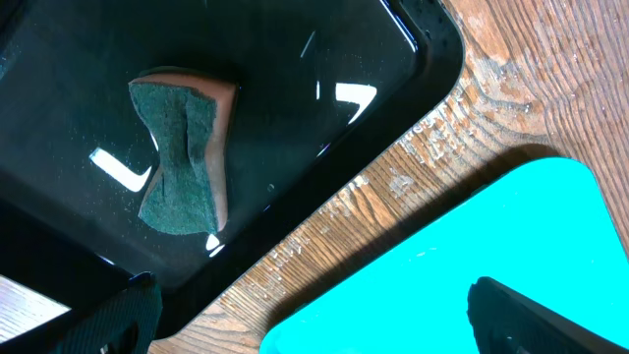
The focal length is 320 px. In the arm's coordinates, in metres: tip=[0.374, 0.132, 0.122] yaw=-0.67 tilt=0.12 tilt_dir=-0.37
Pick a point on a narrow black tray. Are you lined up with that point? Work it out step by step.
Narrow black tray: pixel (49, 261)
Where the gripper would land: (292, 151)
Gap right in the image ~ -0.159 m
Gap up in the image ~ -0.065 m
Image right, in the arm's axes = (cos(yaw), sin(yaw)) = (cos(-0.67), sin(-0.67)) = (0.784, -0.621)
Image up, in the arm's axes = (-sin(yaw), cos(yaw)) = (0.621, 0.784)
Move = gap right * image right + gap up * image up = -0.159 * (0.784, -0.621) + (-0.065) * (0.621, 0.784) = (-0.165, 0.048) m
Goal = tip + move = (0.374, 0.132) + (-0.165, 0.048) = (0.209, 0.180) m
Distance to move = sqrt((-0.165)**2 + 0.048**2) = 0.172 m
Lined up (within 0.02 m)? 0.172 >= 0.02, so no
